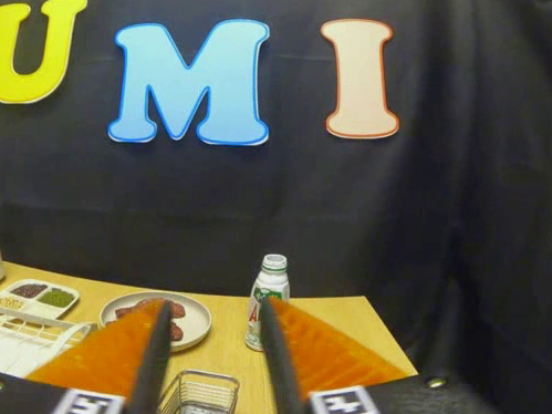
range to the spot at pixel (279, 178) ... 0.748 m
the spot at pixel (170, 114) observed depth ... 0.701 m
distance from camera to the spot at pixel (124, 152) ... 0.711 m
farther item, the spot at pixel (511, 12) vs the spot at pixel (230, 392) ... the spot at pixel (511, 12)
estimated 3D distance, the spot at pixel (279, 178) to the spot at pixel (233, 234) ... 0.165 m
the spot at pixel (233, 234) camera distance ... 0.766 m
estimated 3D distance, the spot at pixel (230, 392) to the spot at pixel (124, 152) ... 0.573 m
